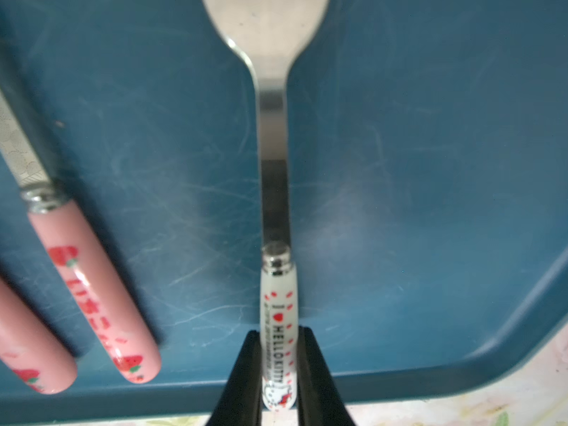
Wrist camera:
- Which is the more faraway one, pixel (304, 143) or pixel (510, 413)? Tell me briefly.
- Measured from the camera, the farther of pixel (304, 143) and pixel (510, 413) is pixel (510, 413).
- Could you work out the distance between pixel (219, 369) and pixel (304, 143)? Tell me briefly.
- The real-world distance between pixel (219, 369) and pixel (304, 143) is approximately 11.4 cm.
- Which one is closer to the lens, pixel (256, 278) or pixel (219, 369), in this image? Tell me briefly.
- Of pixel (256, 278) and pixel (219, 369), the one in front from the camera's view is pixel (256, 278).
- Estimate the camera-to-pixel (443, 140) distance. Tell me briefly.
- Pixel (443, 140) appears at a camera distance of 6.5 cm.
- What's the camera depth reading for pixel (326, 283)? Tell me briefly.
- In camera coordinates, pixel (326, 283) has a depth of 9.2 cm.
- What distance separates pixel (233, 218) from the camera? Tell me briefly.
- The depth of pixel (233, 218) is 7.3 cm.
